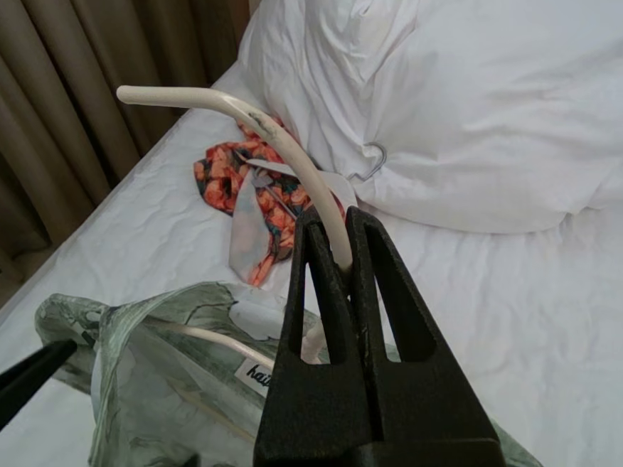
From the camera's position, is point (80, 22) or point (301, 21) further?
point (80, 22)

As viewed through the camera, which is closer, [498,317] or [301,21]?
[498,317]

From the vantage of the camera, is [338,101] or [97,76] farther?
[97,76]

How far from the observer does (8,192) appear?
1.571m

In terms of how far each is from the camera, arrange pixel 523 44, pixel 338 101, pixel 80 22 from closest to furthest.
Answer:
1. pixel 523 44
2. pixel 338 101
3. pixel 80 22

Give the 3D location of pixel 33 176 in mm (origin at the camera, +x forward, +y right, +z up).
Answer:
(1482, -913, 186)

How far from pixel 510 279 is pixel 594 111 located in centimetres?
33.2

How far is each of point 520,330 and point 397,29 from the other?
1.948 feet

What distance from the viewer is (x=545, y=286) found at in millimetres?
859

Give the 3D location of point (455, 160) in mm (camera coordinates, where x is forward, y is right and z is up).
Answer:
(846, 264, 133)

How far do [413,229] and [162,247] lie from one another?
1.742ft

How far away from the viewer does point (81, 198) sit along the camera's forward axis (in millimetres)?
1693

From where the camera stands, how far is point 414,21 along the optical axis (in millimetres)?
862

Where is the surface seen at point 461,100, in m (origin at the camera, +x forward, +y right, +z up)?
(0.818, 0.265, 0.236)

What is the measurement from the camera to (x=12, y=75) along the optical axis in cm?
138.8

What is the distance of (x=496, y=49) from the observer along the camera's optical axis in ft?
2.660

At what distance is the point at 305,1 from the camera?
3.453 feet

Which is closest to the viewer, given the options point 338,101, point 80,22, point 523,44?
point 523,44

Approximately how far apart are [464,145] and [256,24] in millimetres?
688

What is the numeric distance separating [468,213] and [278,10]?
689mm

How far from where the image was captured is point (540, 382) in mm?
745

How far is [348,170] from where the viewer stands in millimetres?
958

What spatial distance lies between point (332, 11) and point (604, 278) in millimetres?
730
